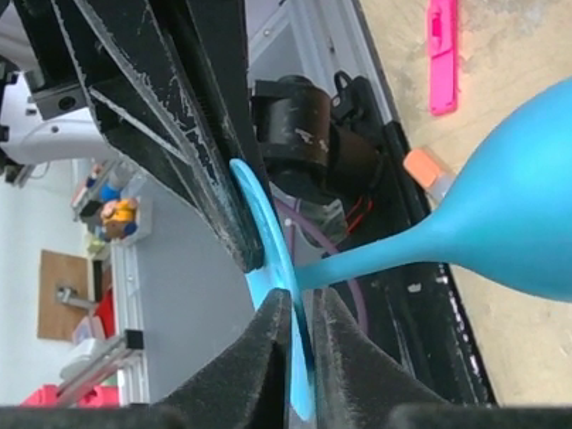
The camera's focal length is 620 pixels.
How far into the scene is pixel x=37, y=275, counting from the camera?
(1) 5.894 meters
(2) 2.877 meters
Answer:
(2) 2.877 meters
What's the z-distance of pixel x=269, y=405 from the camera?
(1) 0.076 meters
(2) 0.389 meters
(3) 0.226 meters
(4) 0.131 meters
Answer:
(1) 0.076 meters
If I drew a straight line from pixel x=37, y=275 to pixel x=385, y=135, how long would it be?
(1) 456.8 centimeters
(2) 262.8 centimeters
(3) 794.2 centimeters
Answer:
(2) 262.8 centimeters
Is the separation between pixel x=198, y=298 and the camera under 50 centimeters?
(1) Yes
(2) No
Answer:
(2) No
